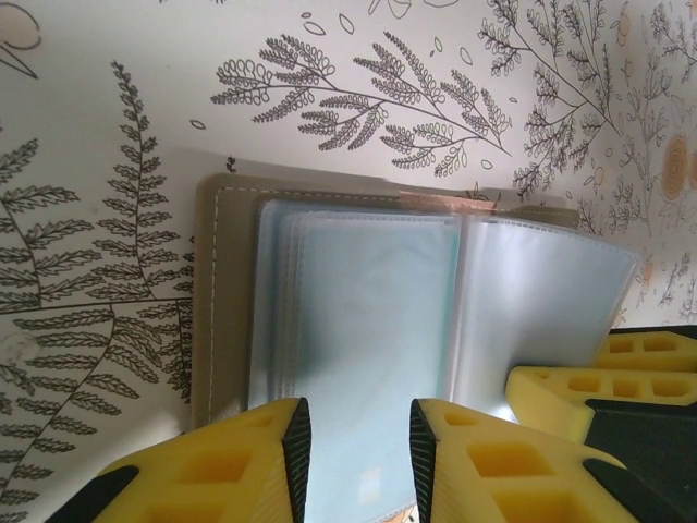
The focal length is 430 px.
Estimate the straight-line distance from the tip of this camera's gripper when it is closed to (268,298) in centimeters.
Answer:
3.7

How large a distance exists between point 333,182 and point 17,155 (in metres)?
0.069

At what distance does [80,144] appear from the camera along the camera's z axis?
8.1cm

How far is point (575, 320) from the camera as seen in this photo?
0.158 metres

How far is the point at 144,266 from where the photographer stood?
0.091 m

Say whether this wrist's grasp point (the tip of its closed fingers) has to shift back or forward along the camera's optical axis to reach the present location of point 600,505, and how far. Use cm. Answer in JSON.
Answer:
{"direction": "back", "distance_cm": 4.1}

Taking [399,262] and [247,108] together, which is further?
[399,262]

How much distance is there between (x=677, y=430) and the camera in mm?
118

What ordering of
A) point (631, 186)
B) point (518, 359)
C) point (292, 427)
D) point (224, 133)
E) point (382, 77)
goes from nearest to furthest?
point (292, 427)
point (224, 133)
point (382, 77)
point (518, 359)
point (631, 186)

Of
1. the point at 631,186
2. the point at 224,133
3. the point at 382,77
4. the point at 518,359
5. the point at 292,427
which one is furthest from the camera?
the point at 631,186

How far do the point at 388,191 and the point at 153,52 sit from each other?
0.070 metres

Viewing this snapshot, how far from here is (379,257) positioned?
0.396 feet

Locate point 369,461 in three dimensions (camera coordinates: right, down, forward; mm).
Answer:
(6, 63, 134)

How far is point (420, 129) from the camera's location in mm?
132

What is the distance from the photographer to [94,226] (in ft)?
0.278

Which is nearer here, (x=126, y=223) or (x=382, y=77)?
(x=126, y=223)

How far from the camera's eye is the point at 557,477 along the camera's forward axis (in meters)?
0.058

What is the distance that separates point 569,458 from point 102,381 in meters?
0.090

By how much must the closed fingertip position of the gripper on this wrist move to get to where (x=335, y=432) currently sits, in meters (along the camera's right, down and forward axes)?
(-0.007, 0.015, 0.030)

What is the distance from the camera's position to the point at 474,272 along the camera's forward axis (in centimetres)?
14.5

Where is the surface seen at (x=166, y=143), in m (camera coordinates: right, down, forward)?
(-0.040, -0.025, 0.090)

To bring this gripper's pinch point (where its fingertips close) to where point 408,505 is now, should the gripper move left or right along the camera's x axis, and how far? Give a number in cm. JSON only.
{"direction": "right", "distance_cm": 1.9}

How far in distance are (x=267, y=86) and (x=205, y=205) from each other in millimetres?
32

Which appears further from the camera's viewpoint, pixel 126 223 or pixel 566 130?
pixel 566 130

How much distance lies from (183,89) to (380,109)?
55 mm

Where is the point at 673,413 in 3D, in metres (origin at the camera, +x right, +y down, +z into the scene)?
(0.091, 0.043, 0.119)

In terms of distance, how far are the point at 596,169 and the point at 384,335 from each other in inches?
5.69
